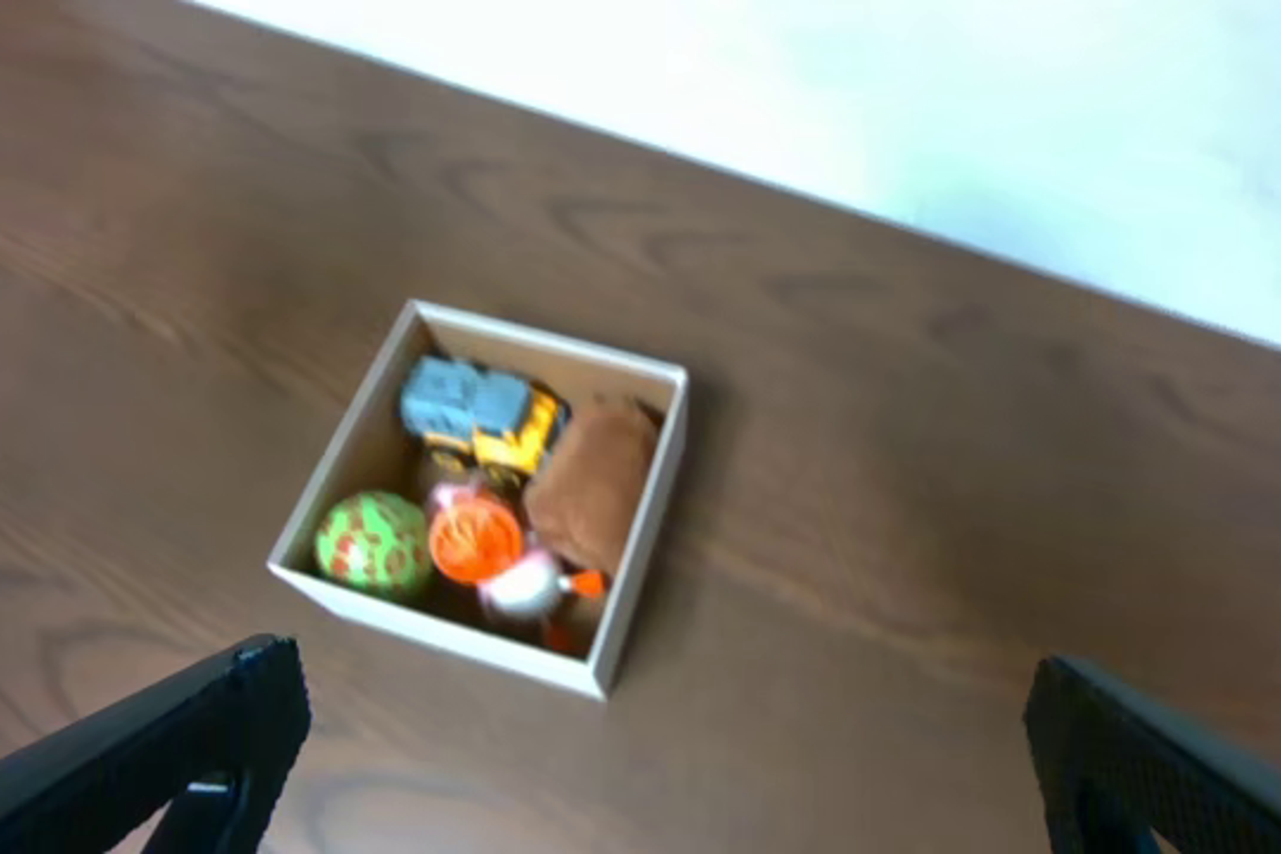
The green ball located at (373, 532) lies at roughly 42.5 cm from the camera.
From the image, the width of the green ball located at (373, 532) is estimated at 5.9 cm.
